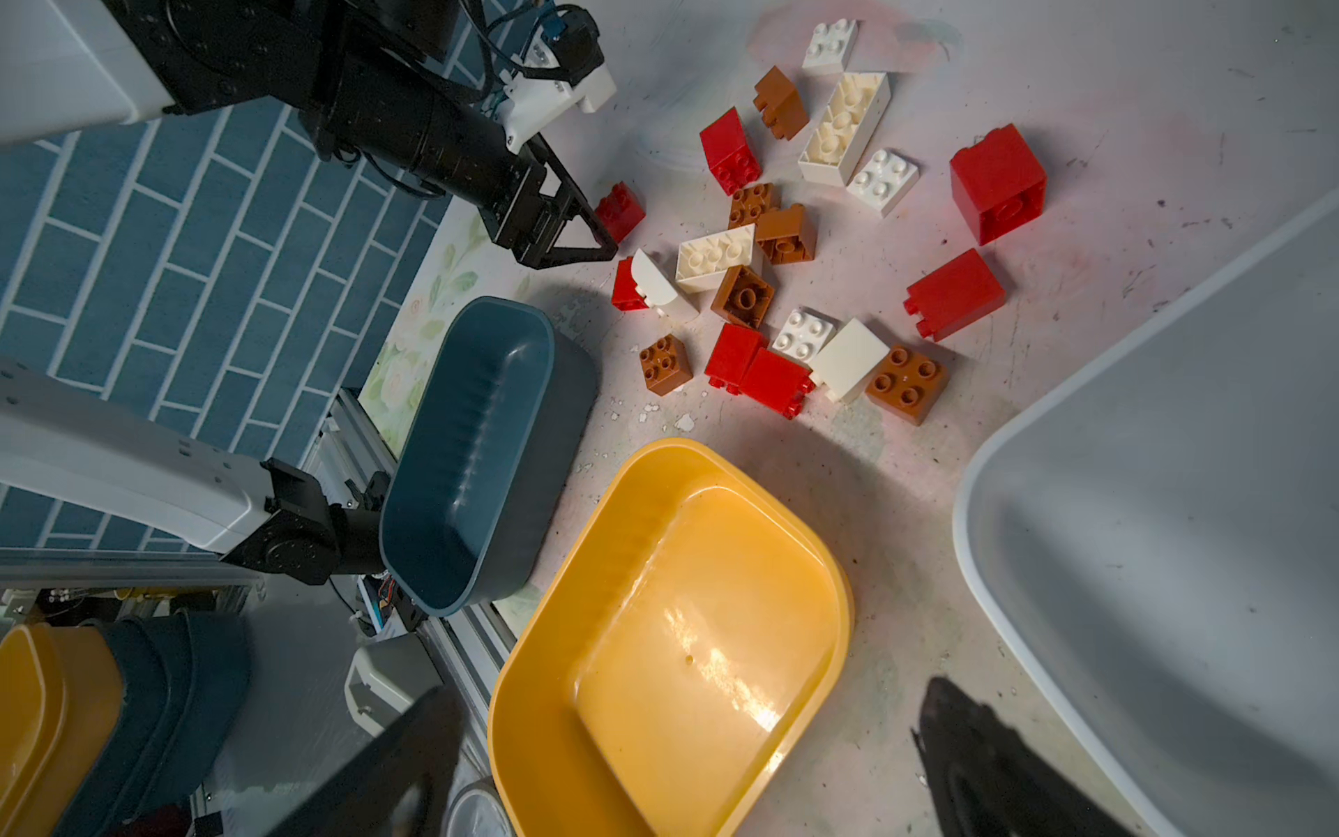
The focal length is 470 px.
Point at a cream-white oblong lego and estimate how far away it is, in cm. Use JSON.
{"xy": [862, 94], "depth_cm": 31.7}
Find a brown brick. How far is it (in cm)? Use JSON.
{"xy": [746, 294], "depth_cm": 33.6}
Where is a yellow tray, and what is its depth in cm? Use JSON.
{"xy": [671, 669], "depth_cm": 32.0}
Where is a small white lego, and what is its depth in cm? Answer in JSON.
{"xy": [890, 176], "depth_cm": 30.7}
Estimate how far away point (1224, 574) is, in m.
0.198
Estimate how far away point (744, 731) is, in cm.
28.7
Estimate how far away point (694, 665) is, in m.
0.312
